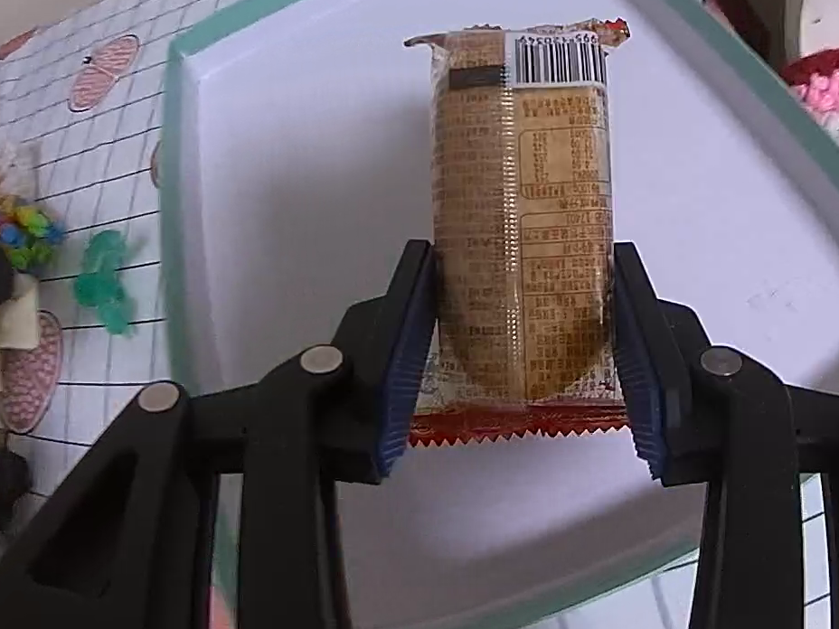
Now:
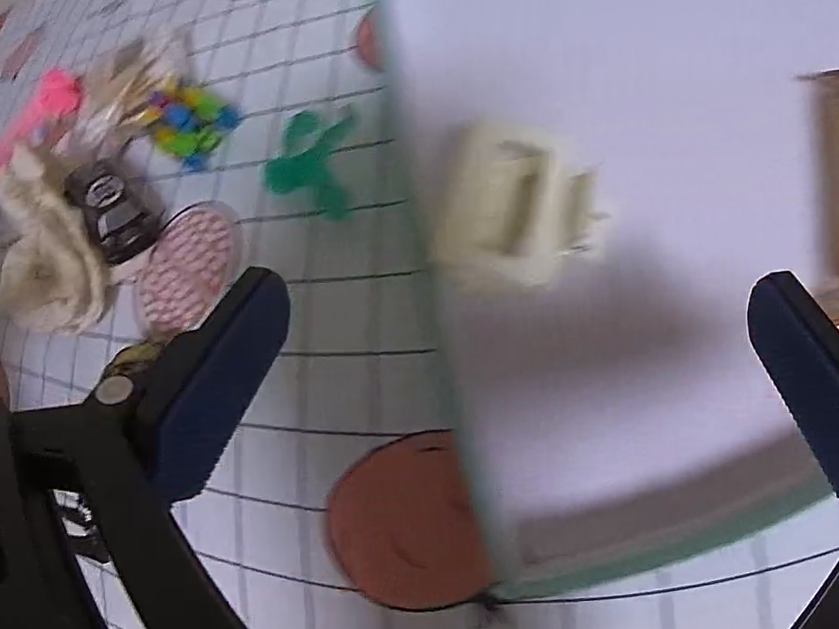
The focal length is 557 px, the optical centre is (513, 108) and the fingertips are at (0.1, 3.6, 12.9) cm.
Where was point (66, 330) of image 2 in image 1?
out of view
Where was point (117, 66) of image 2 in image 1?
out of view
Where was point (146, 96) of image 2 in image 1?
out of view
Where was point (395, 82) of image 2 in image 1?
[168, 205]
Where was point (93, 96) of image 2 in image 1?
out of view
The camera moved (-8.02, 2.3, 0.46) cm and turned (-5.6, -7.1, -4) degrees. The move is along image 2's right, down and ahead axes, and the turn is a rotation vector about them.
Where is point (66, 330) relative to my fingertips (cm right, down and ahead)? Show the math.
Match in image 1: out of view, so can't triangulate
Depth by eye ~ 17.8 cm
Right of the camera ~ -20.5 cm
Down from the camera ~ 10.2 cm
From the fingertips = (right, down, depth) - fingertips = (-20.5, 10.2, 17.8) - (0.1, 3.6, 12.9) = (-20.6, 6.6, 4.9) cm
If I closed now, would that point be between the fingertips? no
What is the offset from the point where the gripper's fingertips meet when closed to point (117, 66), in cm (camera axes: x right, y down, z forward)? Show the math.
Match in image 1: out of view, so can't triangulate
Depth by eye ~ 25.5 cm
Right of the camera ~ -22.2 cm
Down from the camera ~ -2.4 cm
From the fingertips = (right, down, depth) - fingertips = (-22.2, -2.4, 25.5) - (0.1, 3.6, 12.9) = (-22.3, -6.0, 12.6) cm
If I closed now, would that point be between the fingertips? no
